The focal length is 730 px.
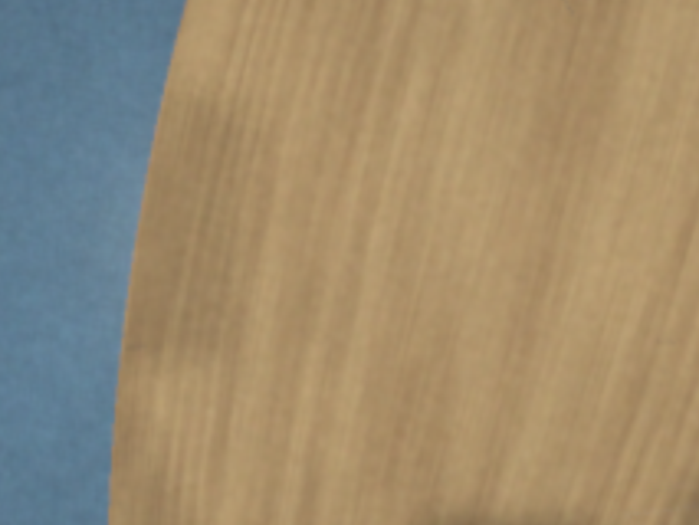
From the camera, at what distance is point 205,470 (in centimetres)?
13.4

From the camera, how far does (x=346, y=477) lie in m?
0.129

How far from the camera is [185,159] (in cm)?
12.7

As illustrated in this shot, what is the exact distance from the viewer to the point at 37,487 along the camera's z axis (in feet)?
3.893

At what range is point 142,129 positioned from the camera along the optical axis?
3.477 feet

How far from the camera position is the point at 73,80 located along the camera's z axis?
1073 millimetres
